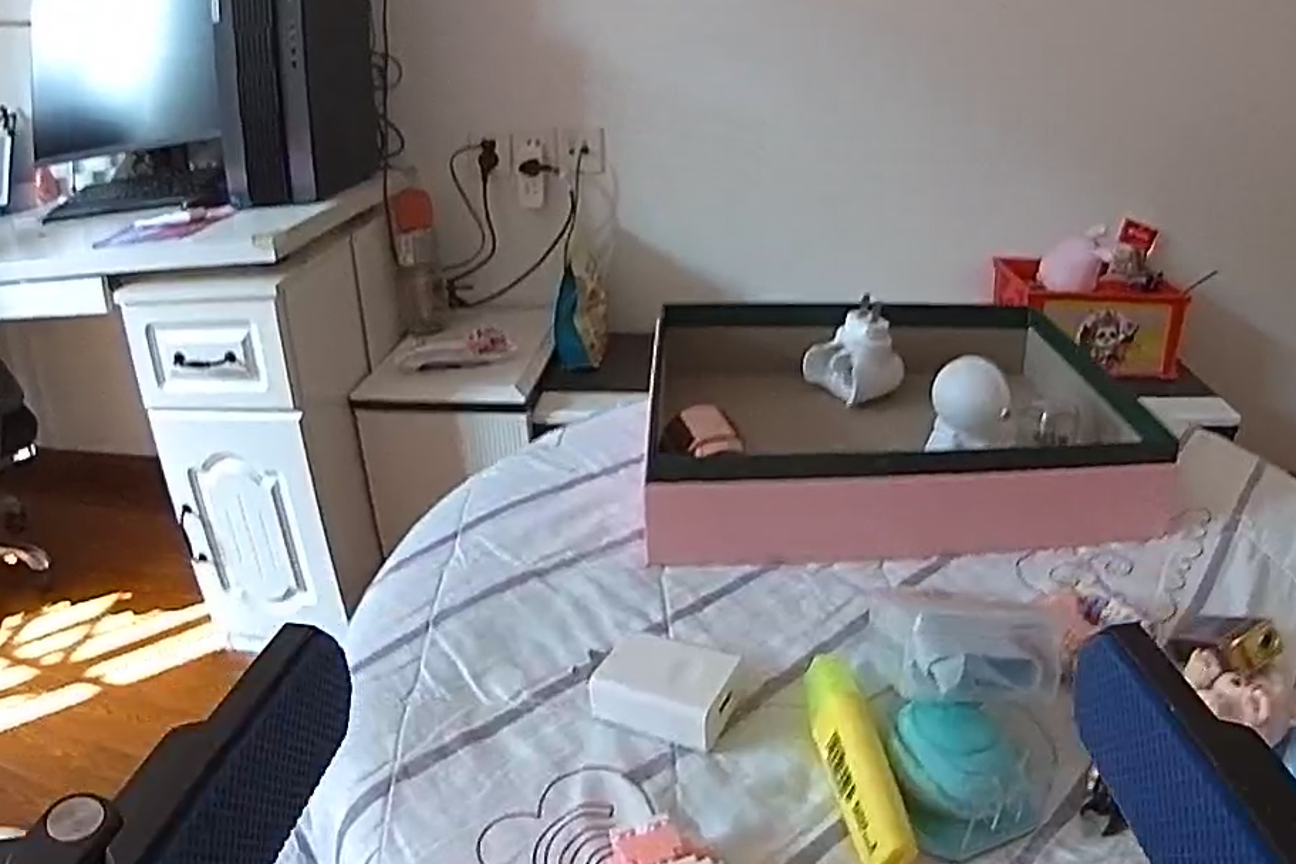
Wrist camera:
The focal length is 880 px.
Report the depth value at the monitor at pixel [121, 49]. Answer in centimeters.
approx. 132.4 cm
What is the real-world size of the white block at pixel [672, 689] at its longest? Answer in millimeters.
approx. 53 mm
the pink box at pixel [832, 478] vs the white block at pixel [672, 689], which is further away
the pink box
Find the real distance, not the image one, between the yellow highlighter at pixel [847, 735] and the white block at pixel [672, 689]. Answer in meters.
approx. 0.068 m
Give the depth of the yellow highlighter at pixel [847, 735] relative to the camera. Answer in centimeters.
approx. 28.8 cm
